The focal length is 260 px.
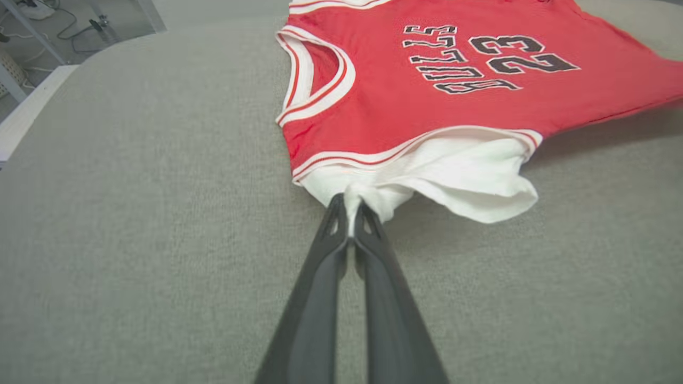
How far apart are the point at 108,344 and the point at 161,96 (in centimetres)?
22.6

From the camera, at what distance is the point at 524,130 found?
0.677ft

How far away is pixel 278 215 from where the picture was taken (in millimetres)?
192

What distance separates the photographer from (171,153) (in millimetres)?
223

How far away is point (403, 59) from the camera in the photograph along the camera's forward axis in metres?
0.28

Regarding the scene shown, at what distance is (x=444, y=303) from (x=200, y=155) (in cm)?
21.9

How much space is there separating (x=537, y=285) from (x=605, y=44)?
331 millimetres

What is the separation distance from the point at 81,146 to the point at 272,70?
197 mm

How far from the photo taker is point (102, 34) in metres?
1.11

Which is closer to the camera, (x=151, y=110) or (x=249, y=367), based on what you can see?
(x=249, y=367)

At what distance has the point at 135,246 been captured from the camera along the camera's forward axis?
7.16 inches

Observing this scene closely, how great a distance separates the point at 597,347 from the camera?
0.16 metres

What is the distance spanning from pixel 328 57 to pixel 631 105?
0.30 m

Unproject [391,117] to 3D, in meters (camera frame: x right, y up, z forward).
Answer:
(0.043, 0.056, 0.222)

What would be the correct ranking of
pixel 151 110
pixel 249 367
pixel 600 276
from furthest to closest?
pixel 151 110
pixel 600 276
pixel 249 367

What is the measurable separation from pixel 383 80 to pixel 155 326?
0.27m

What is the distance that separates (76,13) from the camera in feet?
4.08

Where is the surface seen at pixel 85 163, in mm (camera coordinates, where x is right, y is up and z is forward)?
(-229, 17, 223)

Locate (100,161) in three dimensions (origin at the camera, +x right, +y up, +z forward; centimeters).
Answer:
(-21.4, 1.9, 22.3)

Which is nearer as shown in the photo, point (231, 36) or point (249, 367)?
point (249, 367)

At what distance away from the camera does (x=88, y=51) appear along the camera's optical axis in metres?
1.04

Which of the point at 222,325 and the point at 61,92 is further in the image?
the point at 61,92

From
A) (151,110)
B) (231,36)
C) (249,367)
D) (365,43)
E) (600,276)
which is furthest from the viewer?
(231,36)
